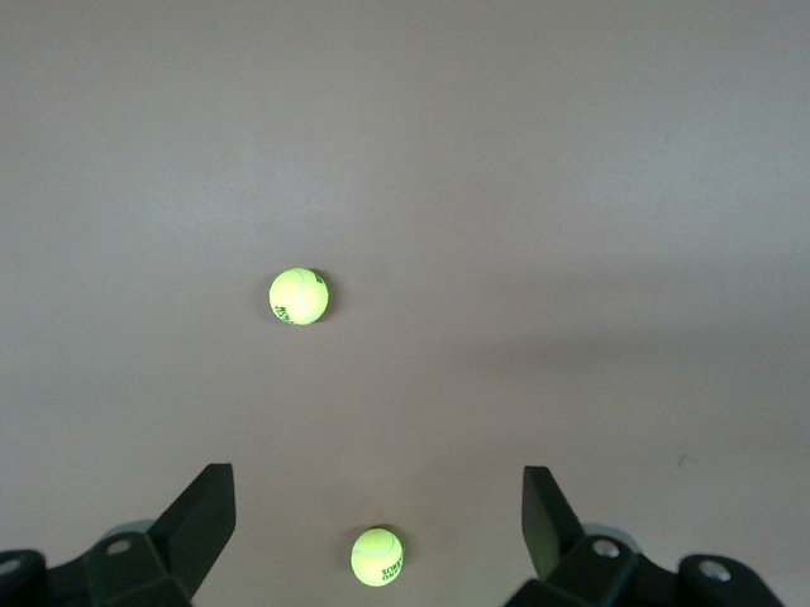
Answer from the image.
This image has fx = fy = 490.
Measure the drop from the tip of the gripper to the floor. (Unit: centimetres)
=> 46.3 cm.
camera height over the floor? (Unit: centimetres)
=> 61.6 cm.
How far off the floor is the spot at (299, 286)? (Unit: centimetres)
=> 5.6 cm.
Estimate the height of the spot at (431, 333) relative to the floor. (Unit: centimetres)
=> 0.0 cm.
